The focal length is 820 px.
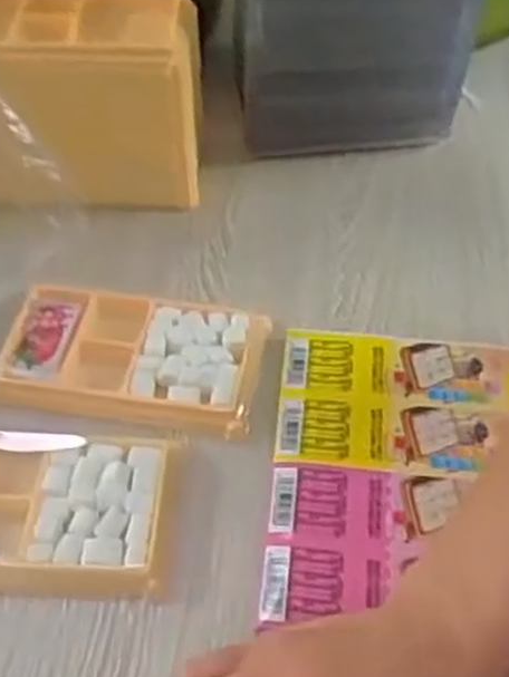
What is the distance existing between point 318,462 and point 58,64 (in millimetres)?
265

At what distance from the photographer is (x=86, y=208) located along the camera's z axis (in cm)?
52.2

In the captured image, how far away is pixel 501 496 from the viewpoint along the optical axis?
326 millimetres

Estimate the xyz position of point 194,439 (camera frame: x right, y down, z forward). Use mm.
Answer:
(-29, 50, 407)

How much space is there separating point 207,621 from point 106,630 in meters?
0.042

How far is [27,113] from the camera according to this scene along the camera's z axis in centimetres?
47.5

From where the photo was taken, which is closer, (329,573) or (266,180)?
(329,573)

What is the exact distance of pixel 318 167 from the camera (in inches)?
22.18

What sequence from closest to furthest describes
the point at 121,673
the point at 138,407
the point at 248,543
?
the point at 121,673 → the point at 248,543 → the point at 138,407

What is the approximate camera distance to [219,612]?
0.353 meters

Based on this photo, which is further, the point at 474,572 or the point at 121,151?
the point at 121,151

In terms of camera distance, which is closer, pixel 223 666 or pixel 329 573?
pixel 223 666

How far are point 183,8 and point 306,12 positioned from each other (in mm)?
76

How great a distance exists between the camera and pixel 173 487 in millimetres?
381

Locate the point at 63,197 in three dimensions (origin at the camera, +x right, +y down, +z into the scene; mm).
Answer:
(-118, -87, 507)

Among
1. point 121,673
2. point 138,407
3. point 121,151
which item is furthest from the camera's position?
point 121,151

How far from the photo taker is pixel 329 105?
52.9 cm

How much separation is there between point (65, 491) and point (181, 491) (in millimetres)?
53

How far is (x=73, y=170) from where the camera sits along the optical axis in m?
0.500

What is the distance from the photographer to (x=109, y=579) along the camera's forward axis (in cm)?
35.4

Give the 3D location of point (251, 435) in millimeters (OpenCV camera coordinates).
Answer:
(-1, 48, 408)

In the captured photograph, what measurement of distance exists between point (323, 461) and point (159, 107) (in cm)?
22.8

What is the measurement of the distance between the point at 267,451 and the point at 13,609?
134mm
